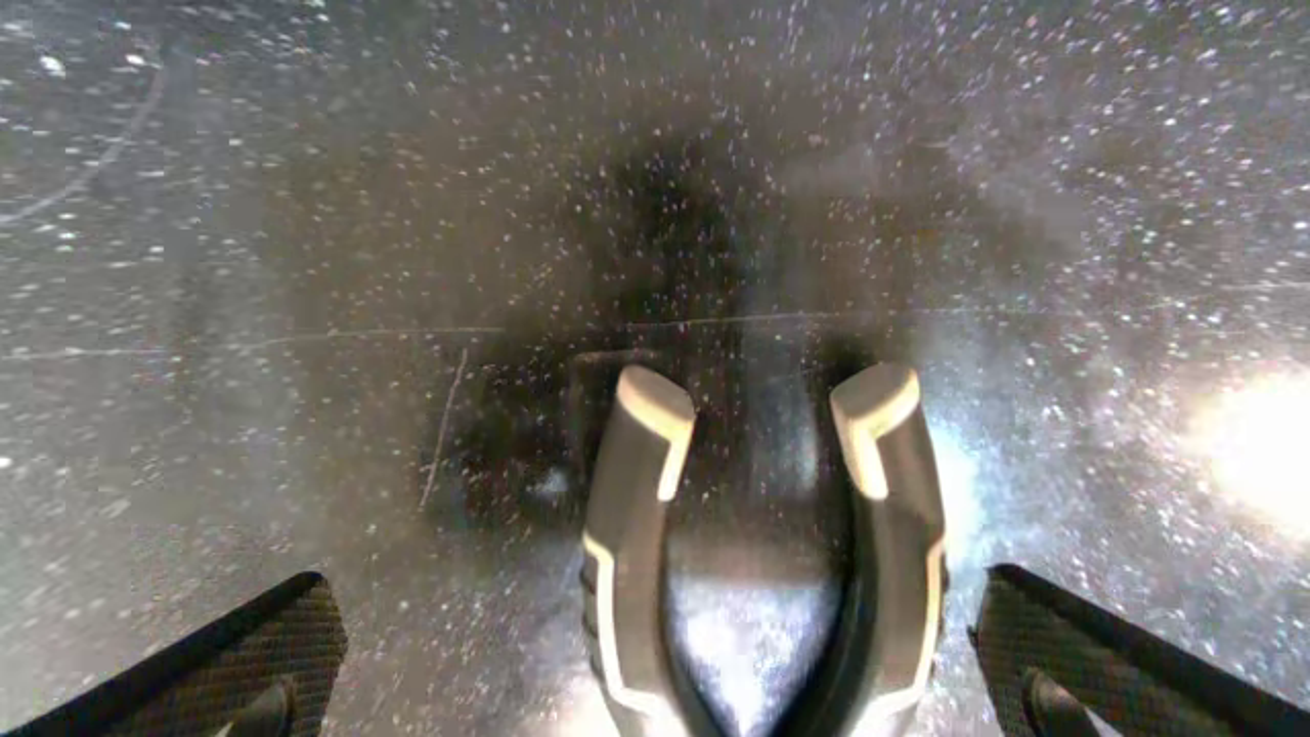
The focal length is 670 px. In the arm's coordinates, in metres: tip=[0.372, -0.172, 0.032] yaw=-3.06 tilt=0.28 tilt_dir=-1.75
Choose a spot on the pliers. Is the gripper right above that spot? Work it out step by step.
Pliers: at (866, 684)
Where the gripper would land: (642, 597)
Error right in the picture ≈ 0.037 m
Error up in the picture ≈ -0.017 m
Picture right, in the arm's axes = (cos(yaw), sin(yaw)) = (cos(-3.06), sin(-3.06)) = (-0.997, -0.082)
Picture up, in the arm's axes = (-sin(yaw), cos(yaw)) = (0.082, -0.997)
Move = error right × picture right + error up × picture up = 0.037 × (-0.997, -0.082) + (-0.017) × (0.082, -0.997) = (-0.038, 0.014) m
New position = tip + move = (0.372, -0.172) + (-0.038, 0.014) = (0.334, -0.158) m
Distance to move = √((-0.038)² + 0.014²) = 0.040 m
Lined up (within 0.02 m)? 0.040 ≥ 0.02, so no
